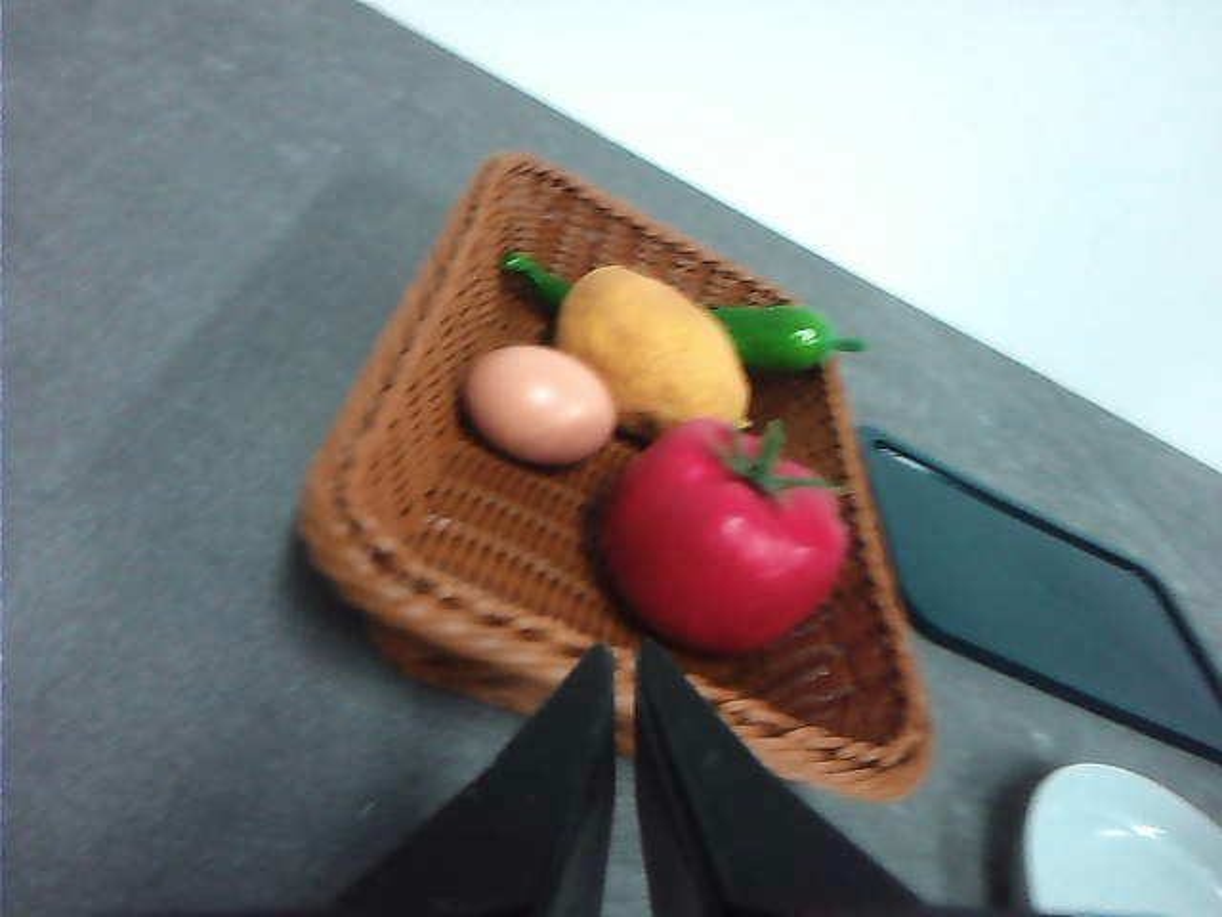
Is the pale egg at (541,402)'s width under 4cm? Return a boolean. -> False
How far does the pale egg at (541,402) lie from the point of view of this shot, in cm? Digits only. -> 31.8
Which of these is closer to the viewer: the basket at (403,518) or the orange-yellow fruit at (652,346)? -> basket
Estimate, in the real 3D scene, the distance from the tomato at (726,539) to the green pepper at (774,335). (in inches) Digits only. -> 6.9
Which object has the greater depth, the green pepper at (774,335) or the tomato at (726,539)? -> green pepper
